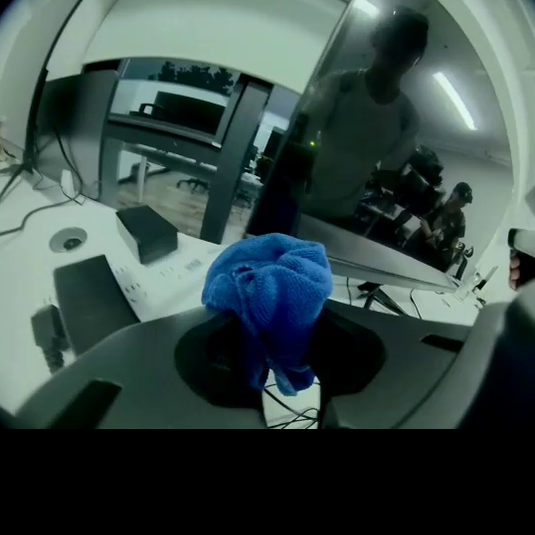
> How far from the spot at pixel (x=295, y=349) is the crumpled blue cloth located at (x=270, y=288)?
Approximately 1.6in
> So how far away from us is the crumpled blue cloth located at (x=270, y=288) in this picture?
Approximately 2.7in
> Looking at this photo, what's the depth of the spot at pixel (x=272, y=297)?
Approximately 2.7in
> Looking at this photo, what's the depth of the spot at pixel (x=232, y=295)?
Approximately 2.9in
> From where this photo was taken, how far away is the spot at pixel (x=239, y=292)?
Approximately 2.9in
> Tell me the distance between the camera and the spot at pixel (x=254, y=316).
Approximately 2.6in
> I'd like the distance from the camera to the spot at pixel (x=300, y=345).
Approximately 2.6in
